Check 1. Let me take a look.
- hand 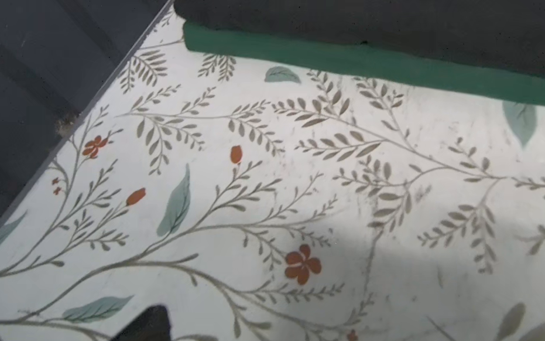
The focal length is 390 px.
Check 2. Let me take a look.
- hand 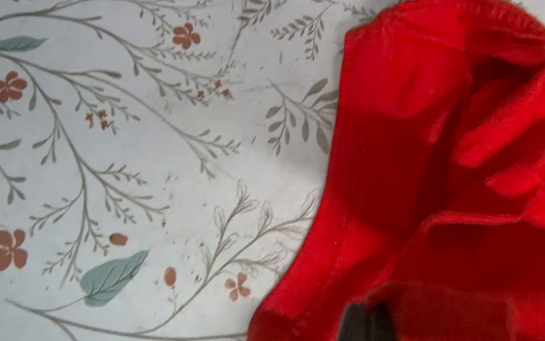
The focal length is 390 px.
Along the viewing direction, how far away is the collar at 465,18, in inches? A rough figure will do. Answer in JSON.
{"value_in": 8}
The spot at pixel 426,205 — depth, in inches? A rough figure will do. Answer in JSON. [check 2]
{"value_in": 8}
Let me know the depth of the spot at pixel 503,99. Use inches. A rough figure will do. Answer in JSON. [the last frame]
{"value_in": 7}
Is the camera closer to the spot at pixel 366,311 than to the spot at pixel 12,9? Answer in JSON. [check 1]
{"value": true}
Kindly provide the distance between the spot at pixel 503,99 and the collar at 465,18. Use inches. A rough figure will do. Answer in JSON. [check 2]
{"value_in": 2}
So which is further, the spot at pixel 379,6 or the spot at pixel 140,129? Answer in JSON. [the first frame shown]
{"value": "spot at pixel 140,129"}
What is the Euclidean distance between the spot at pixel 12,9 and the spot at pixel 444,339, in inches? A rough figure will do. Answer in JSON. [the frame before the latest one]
{"value_in": 12}
